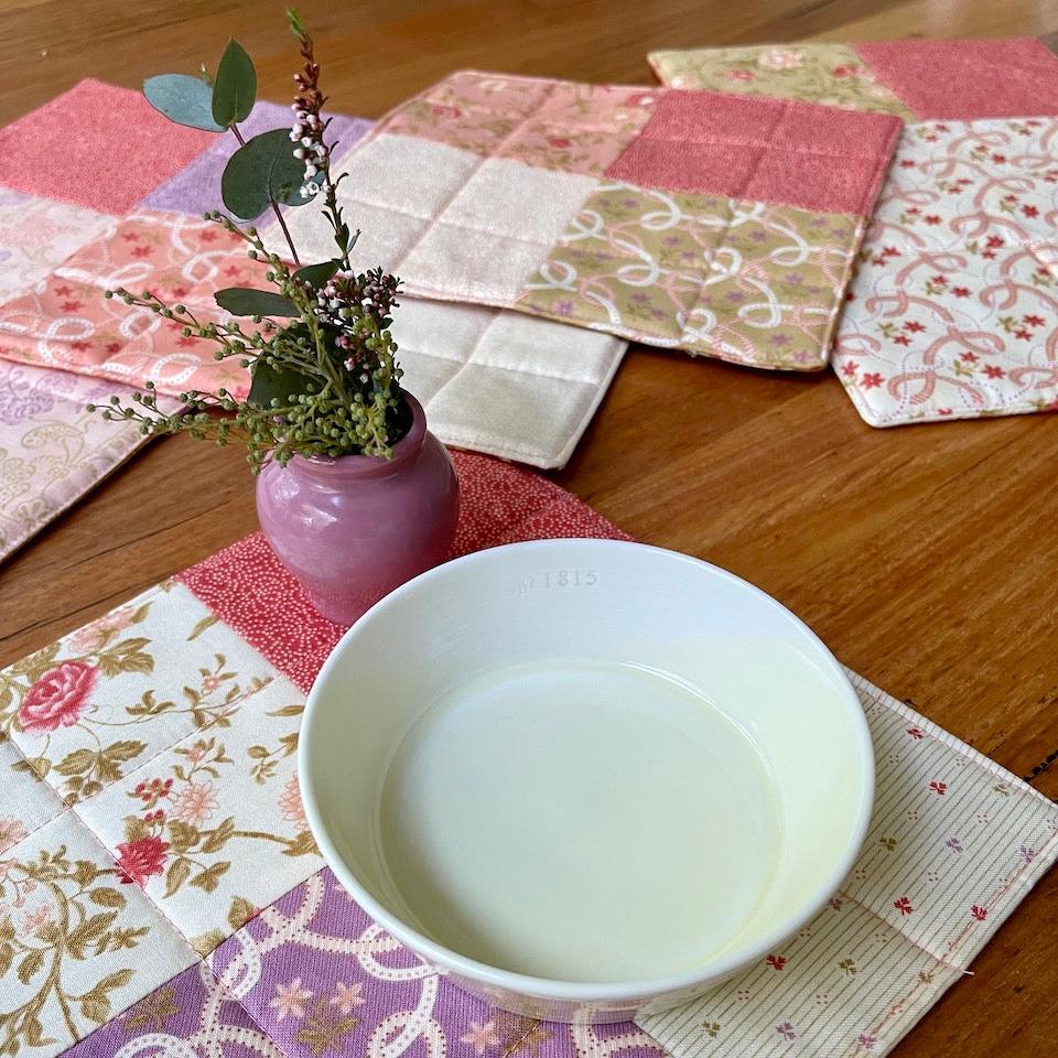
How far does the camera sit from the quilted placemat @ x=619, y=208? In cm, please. Around 70.9 centimeters.
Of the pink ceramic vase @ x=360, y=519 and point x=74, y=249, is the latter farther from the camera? Yep.
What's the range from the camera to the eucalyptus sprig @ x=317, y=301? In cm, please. The camera is 45.1 centimeters from the eucalyptus sprig @ x=317, y=301.
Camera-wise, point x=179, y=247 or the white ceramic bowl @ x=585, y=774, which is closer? It looks like the white ceramic bowl @ x=585, y=774 is nearer.
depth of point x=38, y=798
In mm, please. Maybe 479 millimeters.
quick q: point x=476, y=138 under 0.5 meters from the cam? Nope.
